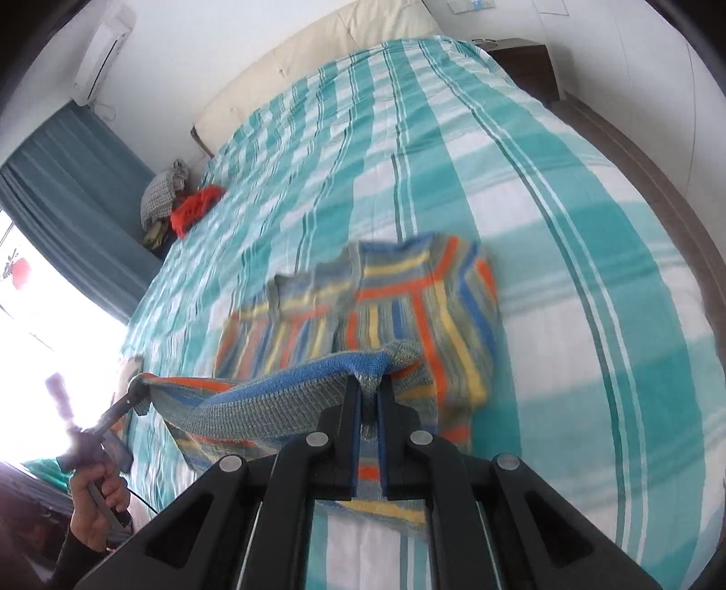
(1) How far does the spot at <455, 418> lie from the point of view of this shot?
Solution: approx. 20.4cm
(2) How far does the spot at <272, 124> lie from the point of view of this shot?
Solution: approx. 114.7cm
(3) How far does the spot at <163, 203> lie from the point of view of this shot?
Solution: approx. 170.4cm
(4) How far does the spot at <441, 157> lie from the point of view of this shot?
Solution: approx. 37.7cm
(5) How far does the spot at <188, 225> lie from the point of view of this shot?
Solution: approx. 121.0cm
